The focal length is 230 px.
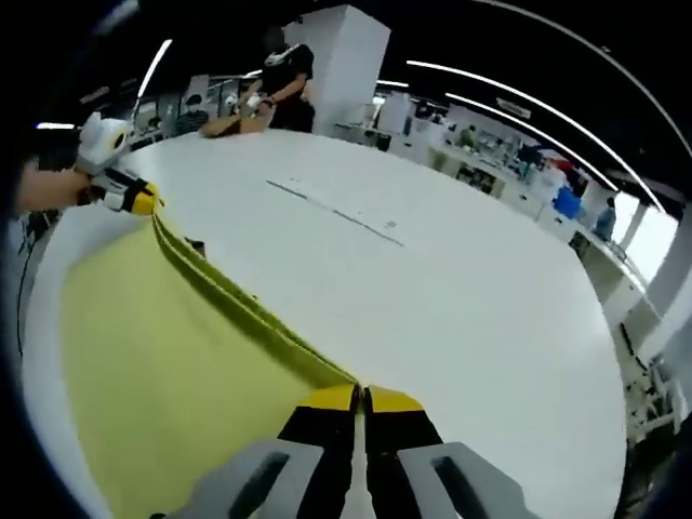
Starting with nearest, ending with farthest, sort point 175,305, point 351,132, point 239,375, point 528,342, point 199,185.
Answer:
point 239,375, point 175,305, point 528,342, point 199,185, point 351,132

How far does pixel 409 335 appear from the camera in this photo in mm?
179

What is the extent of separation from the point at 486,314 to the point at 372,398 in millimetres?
178

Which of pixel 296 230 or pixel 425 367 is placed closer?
pixel 425 367

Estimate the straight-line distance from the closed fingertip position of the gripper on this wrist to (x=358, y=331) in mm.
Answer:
50

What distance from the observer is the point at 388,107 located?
179.7 cm

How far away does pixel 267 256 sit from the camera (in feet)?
0.723

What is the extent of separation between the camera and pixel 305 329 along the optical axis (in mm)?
167

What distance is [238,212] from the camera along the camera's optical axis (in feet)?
0.915

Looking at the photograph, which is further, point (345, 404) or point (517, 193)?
point (517, 193)

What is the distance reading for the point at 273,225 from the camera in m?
0.267

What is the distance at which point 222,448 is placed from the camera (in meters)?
0.085

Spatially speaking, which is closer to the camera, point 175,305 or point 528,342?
point 175,305

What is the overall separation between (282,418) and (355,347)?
7.4 centimetres

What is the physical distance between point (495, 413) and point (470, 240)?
0.281 meters

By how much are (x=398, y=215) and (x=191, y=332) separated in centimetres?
31.7

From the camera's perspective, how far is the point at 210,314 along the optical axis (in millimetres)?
147

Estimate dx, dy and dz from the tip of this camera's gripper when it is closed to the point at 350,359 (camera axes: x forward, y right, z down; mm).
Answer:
(27, -16, 1)

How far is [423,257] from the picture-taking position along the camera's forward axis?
10.61 inches

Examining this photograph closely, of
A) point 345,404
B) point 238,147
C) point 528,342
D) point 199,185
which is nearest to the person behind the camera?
point 345,404

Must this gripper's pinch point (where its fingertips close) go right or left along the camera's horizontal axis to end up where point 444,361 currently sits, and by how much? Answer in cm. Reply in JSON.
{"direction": "right", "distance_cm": 5.8}

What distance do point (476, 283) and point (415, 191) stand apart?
0.294 metres

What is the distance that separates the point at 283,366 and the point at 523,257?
428 mm

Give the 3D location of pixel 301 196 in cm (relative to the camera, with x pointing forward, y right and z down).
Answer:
(34.7, -9.1, -13.5)

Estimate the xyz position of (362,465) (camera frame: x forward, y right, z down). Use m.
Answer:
(0.096, 0.003, 0.103)

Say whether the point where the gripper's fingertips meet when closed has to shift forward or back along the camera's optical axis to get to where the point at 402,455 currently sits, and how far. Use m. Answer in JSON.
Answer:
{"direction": "back", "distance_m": 0.075}

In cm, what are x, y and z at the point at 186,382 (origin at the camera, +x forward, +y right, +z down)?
(10.6, -10.9, 6.6)
